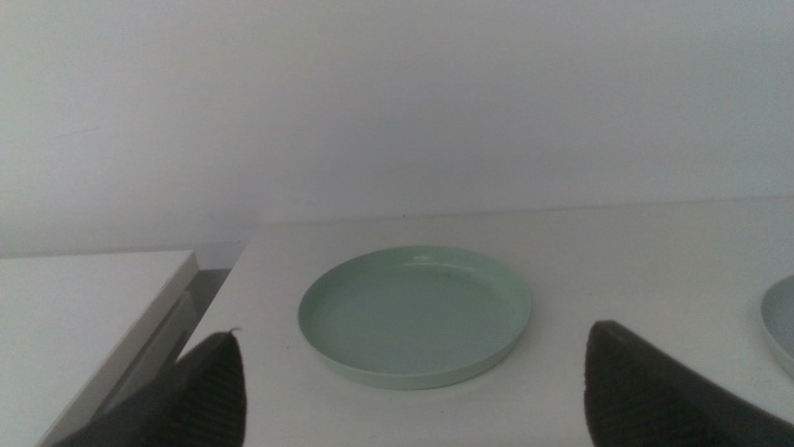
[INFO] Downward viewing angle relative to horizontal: 24 degrees
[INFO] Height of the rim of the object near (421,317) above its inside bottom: 15 mm
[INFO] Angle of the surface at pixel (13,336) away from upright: 90 degrees
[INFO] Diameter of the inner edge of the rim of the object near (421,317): 177 mm
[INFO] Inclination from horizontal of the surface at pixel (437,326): 1 degree
